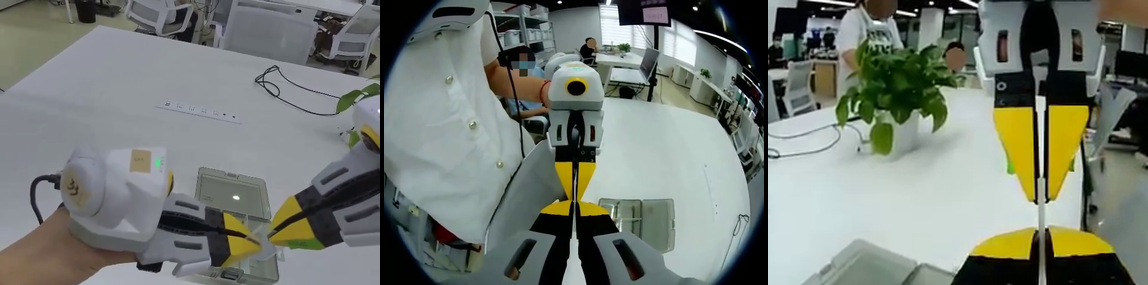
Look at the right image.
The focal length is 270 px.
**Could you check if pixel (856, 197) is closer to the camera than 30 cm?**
no

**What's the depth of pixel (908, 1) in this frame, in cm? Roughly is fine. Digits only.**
517

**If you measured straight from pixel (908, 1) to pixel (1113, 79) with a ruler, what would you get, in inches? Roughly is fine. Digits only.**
174

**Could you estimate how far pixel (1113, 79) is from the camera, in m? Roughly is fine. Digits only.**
2.99

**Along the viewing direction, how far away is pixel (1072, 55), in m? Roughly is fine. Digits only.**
0.13

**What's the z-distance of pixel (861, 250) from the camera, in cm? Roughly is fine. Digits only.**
36

